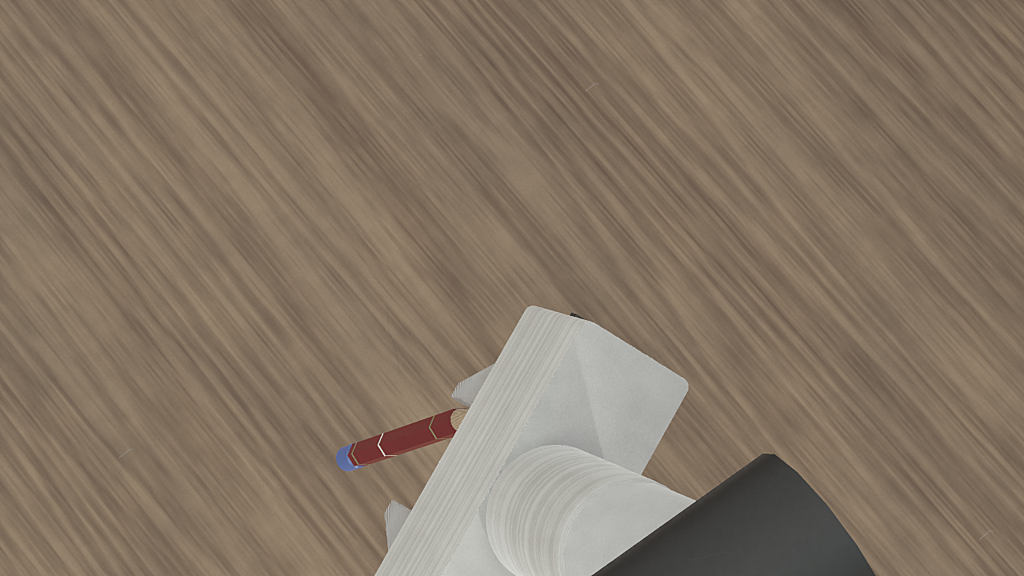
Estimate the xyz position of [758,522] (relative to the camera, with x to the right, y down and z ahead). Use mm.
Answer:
(65, 62, 616)

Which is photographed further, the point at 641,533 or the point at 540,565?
the point at 540,565

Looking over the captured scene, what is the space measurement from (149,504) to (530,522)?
534 mm

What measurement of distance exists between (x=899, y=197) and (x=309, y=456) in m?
0.344

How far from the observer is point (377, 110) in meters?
1.269

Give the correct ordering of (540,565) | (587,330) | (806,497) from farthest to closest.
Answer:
1. (587,330)
2. (540,565)
3. (806,497)

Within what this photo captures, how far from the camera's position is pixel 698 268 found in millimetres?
1248

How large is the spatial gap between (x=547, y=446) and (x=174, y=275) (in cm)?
52.6

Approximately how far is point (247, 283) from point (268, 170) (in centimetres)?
6.3

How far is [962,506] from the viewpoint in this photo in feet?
3.989

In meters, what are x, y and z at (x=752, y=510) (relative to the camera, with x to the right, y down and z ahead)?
(0.064, 0.059, 0.618)

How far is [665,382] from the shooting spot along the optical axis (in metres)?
0.776

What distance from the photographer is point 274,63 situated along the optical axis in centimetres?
127.6

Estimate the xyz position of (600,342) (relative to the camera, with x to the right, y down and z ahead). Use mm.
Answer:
(29, 18, 767)

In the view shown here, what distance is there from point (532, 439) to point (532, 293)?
485 millimetres

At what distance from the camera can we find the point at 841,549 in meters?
0.611

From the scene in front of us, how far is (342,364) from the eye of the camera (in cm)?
123.4

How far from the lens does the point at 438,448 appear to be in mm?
1223

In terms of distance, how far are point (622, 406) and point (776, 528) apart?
16.3 cm

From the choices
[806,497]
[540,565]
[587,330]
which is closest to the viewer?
[806,497]

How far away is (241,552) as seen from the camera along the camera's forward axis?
3.966 feet
